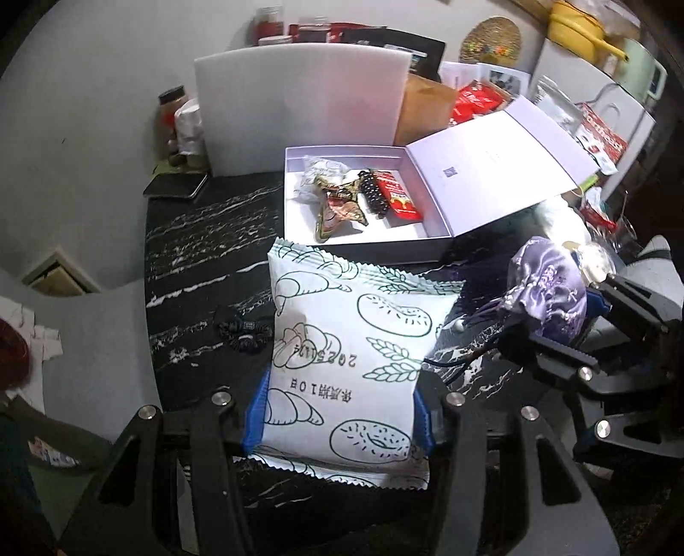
**Question:** Check whether the distance from the camera to pixel (281,372) is below 8 in. Return JSON.
**Answer:** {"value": true}

**Question:** Does pixel (282,339) lie farther from the camera than pixel (302,110)? Return JSON.
**Answer:** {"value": false}

**Question:** Give the depth of pixel (517,257) relative to the camera. Use inches. Return JSON.
**Answer:** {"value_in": 4.2}

**Question:** Can you tell if pixel (257,335) is closer to the camera than pixel (409,339)? Return JSON.
**Answer:** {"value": false}

**Question:** Pixel (523,215) is how far from the camera? Use inches. Return JSON.
**Answer:** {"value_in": 14.7}

**Question:** How far apart are pixel (257,335) and pixel (517,257) in real space, point to point? Use inches. Return JSON.
**Answer:** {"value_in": 11.3}

